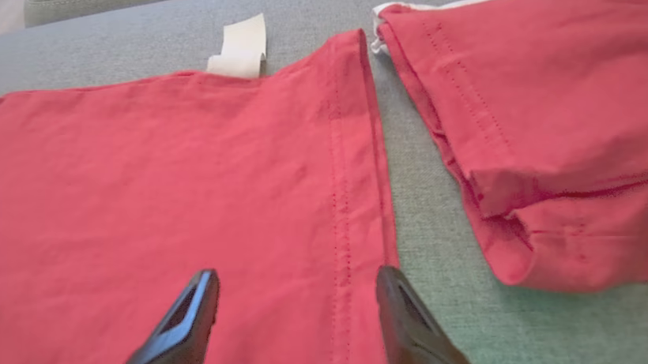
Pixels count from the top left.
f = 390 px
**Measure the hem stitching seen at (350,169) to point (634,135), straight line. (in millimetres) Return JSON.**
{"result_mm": 88}

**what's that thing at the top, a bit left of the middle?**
it's a small off-white strip that looks like a tag, sticking out by the edge of the red cloth.

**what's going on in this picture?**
two gripper fingers are held over a red piece of cloth laid on a grey surface, with another folded red piece off to the right.

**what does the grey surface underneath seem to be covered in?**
woven fabric, like upholstery

